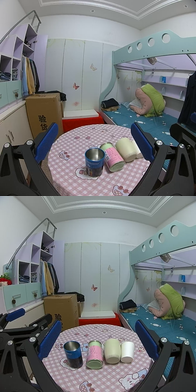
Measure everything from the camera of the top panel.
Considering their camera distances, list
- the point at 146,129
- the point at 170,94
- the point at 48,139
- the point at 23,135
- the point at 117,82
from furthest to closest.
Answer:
the point at 117,82
the point at 170,94
the point at 146,129
the point at 23,135
the point at 48,139

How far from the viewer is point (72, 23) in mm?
1444

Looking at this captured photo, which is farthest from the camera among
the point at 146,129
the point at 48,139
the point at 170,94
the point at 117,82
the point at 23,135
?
the point at 117,82

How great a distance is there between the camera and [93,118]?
1570 millimetres

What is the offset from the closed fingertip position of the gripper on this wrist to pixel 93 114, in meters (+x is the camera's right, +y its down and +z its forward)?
(-0.069, 0.261, 1.541)

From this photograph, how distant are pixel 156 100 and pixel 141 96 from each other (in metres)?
0.311

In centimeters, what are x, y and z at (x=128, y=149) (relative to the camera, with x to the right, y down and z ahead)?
(13.0, 21.3, 33.1)

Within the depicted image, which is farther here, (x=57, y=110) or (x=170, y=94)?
(x=170, y=94)

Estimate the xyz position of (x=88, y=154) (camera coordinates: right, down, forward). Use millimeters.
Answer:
(-28, 187, 262)

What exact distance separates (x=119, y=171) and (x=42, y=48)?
6.375 ft

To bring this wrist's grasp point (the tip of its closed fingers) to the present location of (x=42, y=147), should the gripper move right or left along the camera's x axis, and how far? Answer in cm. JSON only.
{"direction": "left", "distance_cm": 4.6}

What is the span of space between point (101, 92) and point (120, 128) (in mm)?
1352

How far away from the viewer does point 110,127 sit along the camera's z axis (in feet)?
2.116

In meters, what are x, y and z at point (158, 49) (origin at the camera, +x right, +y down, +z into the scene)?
(0.680, -0.540, 0.760)

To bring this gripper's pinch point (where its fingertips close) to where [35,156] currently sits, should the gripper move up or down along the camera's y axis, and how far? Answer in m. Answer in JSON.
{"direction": "down", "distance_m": 0.016}

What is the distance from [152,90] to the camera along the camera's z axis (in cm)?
155.2

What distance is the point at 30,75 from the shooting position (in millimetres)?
1048

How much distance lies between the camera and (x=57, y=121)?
1064 mm

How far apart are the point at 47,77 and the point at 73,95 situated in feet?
2.082

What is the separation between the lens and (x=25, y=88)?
0.948m

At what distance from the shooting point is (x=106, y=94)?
196.6 cm

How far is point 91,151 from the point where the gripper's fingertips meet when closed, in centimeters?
20.6

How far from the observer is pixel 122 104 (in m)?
2.131

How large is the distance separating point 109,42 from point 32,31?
5.224 feet

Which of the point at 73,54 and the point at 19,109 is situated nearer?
the point at 19,109

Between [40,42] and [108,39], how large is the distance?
1446 mm

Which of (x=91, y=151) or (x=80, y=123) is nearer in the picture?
(x=91, y=151)
